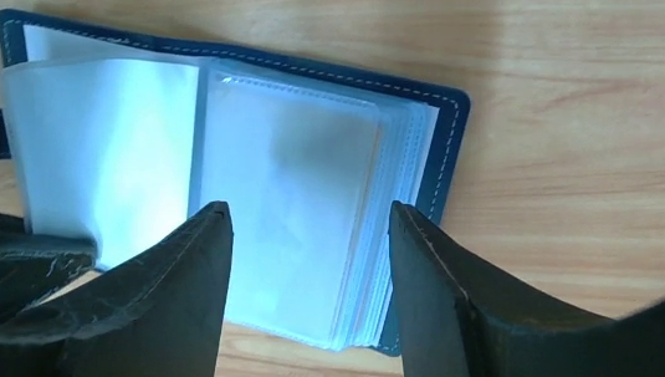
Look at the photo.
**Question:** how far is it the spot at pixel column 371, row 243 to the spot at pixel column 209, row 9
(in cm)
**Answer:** ~9.4 cm

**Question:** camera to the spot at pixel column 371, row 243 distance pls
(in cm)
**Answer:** ~18.2 cm

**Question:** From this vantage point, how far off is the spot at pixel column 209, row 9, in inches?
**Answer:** ~6.6 in

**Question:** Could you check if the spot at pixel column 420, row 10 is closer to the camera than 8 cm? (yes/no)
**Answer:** no

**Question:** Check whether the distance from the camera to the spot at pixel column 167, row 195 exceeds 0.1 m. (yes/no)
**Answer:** yes

